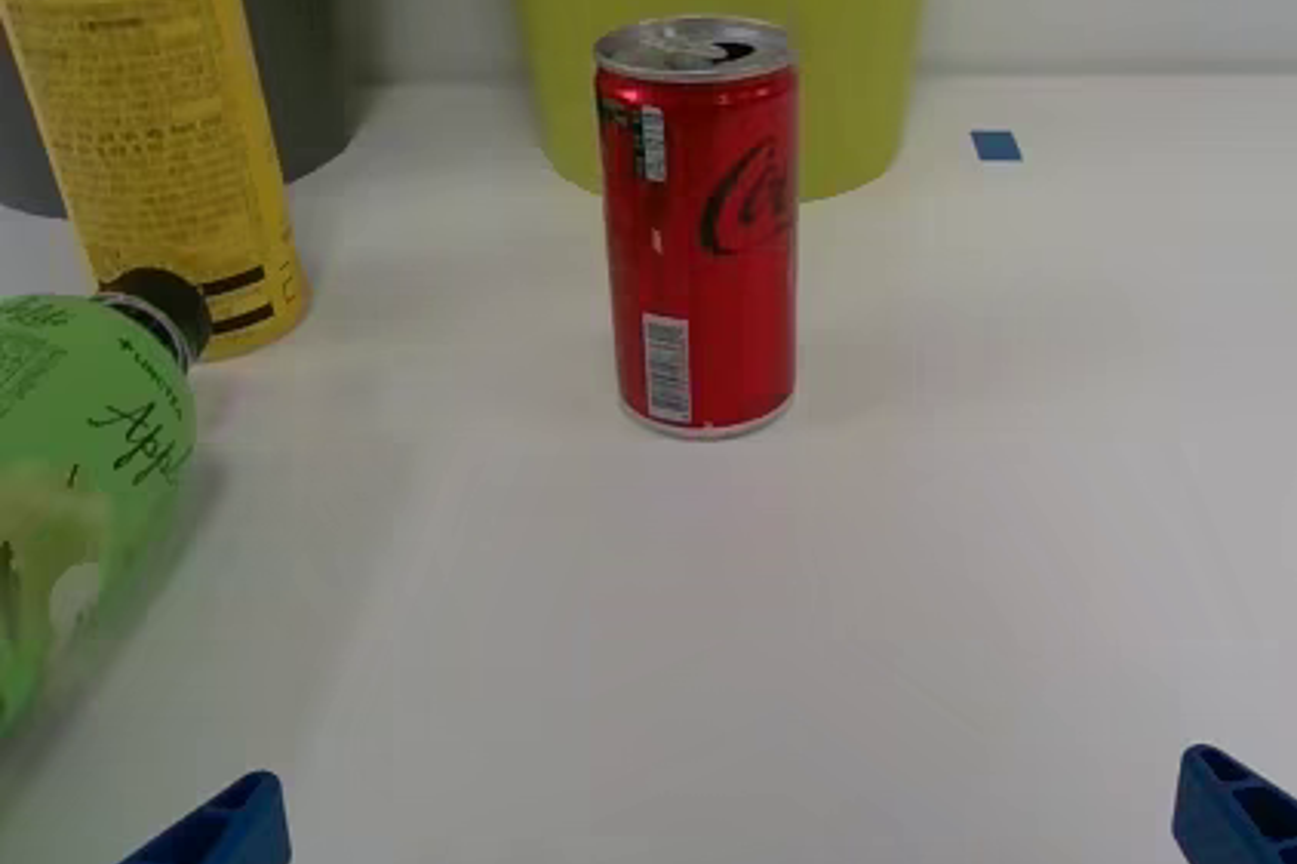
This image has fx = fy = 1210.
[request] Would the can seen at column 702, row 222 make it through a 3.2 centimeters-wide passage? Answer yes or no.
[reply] no
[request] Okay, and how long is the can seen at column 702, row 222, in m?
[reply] about 0.111 meters
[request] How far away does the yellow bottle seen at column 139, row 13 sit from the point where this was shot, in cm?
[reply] about 32.6 centimeters
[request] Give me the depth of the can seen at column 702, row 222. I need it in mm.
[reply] about 301 millimeters
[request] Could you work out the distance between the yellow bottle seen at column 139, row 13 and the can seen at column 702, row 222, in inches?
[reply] about 6.6 inches
